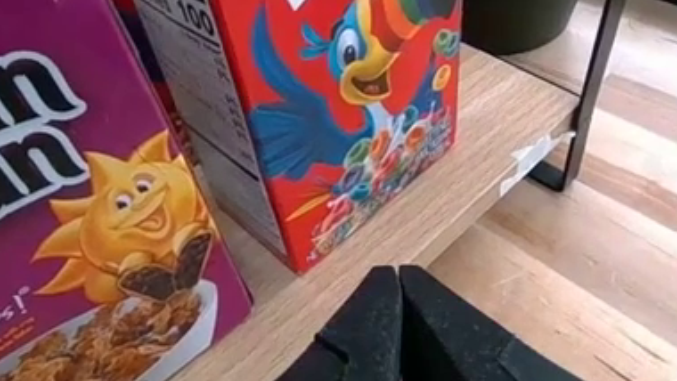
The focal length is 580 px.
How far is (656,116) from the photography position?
25.7cm

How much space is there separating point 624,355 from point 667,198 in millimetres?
74

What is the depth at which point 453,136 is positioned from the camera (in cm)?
19.4

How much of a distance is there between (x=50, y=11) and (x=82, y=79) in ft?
0.04

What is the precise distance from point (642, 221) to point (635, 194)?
0.045ft

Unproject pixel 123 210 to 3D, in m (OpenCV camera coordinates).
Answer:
(-0.042, 0.004, 0.114)

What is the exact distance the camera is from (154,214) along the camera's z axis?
0.391 ft

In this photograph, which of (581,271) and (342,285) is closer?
(342,285)

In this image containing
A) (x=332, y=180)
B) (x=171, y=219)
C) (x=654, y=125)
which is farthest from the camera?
(x=654, y=125)

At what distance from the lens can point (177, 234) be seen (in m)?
0.13

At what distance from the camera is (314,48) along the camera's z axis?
0.12 m

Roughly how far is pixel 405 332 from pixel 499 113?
5.42 inches

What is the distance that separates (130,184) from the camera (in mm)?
111

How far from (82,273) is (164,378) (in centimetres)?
4.7

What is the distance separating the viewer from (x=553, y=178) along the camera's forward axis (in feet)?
0.78

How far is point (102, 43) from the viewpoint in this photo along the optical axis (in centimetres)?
9.3

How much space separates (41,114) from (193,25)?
0.04 m

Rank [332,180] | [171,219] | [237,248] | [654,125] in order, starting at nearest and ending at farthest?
[171,219], [332,180], [237,248], [654,125]

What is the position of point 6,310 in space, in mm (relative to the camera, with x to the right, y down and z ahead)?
(-62, 22, 108)

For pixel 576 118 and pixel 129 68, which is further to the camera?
pixel 576 118

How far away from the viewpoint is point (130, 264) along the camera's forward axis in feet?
0.40

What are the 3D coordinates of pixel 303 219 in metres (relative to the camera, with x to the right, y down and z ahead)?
(-0.009, 0.008, 0.157)

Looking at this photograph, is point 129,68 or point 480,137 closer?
point 129,68
